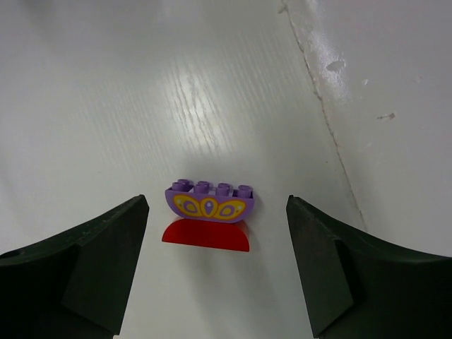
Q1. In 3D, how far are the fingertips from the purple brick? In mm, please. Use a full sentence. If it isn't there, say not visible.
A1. From the end effector fingertips to the purple brick it is 46 mm.

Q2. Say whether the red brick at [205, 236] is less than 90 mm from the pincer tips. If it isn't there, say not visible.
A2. Yes

